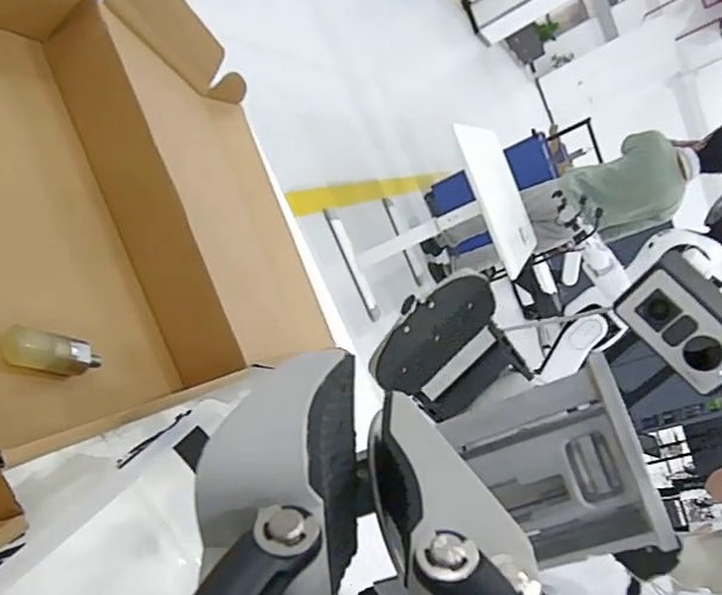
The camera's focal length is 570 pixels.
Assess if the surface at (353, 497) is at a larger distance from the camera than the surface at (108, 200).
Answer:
nope
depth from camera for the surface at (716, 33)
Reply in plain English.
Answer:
Along the camera's viewing axis, the surface at (716, 33) is 6.84 metres out.
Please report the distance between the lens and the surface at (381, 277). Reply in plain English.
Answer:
The surface at (381, 277) lies at roughly 2.69 metres from the camera.
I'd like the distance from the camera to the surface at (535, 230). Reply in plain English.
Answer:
Judging by eye, the surface at (535, 230) is 2.90 metres from the camera.
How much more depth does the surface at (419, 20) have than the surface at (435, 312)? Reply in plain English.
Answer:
The distance from the camera to the surface at (419, 20) minus the distance to the surface at (435, 312) comes out to 5.07 metres.
